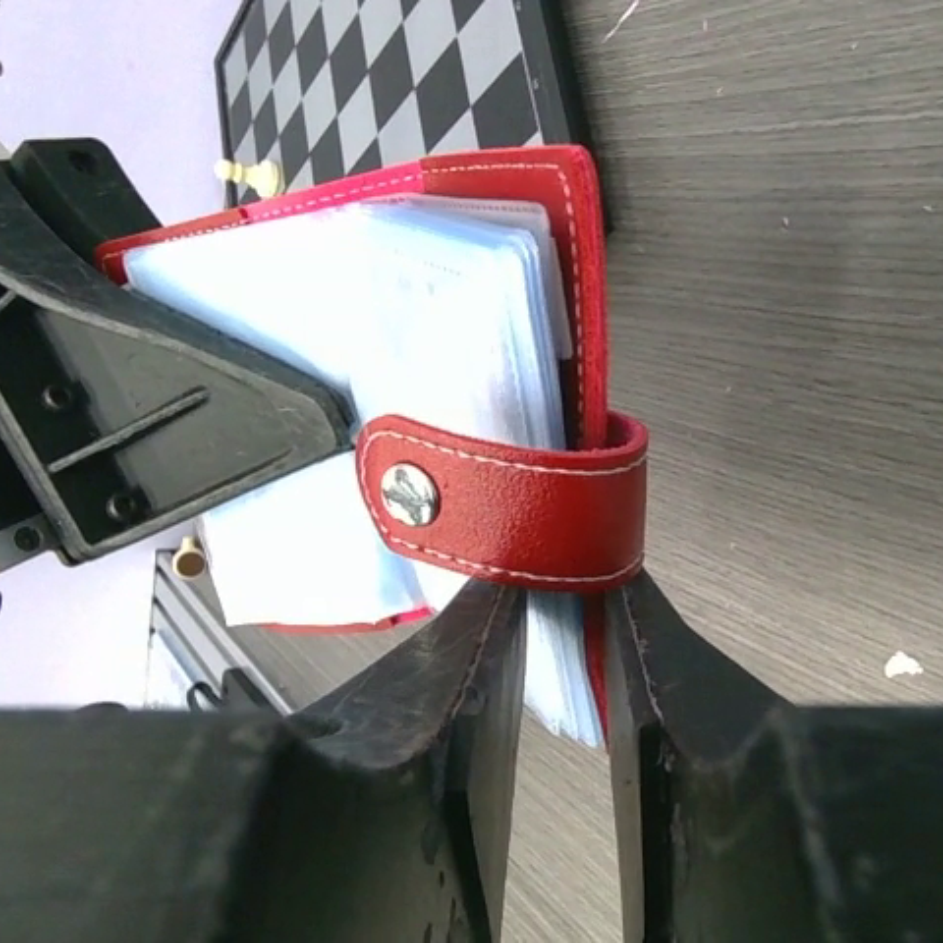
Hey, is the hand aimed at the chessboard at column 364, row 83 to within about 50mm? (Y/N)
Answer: N
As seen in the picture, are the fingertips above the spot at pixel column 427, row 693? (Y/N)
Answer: Y
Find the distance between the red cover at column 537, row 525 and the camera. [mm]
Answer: 121
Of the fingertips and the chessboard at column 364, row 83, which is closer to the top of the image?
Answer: the chessboard at column 364, row 83
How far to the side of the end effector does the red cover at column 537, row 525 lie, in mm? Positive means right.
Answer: -3
